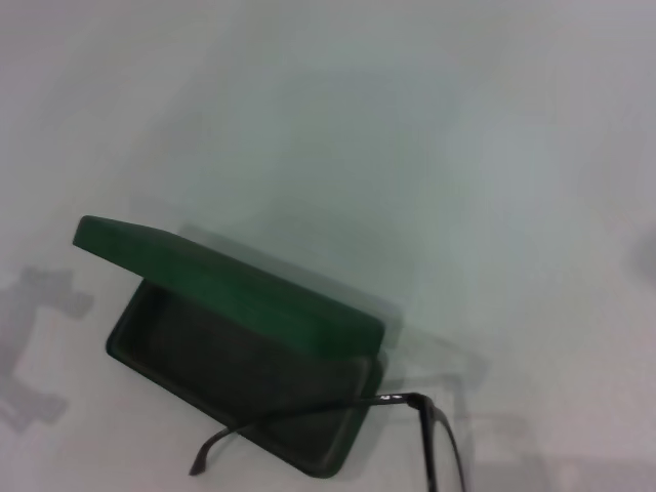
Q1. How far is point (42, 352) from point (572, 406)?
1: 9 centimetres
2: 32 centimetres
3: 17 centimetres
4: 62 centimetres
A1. 2

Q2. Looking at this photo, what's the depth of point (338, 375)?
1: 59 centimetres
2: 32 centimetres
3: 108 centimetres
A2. 2

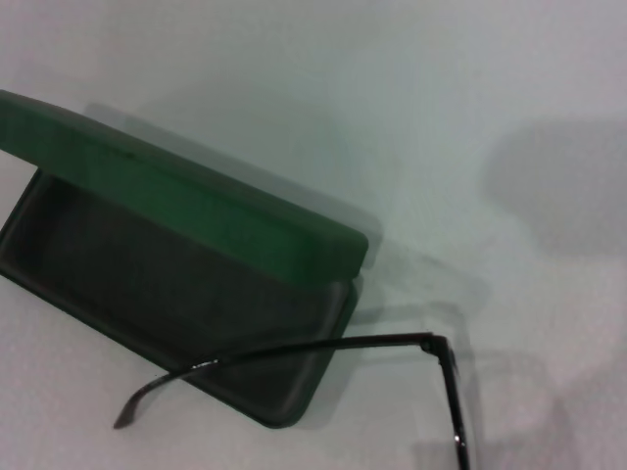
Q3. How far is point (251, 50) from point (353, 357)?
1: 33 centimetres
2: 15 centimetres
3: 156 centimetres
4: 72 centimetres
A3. 2

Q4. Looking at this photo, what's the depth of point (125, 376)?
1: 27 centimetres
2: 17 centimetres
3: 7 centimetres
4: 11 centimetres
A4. 1

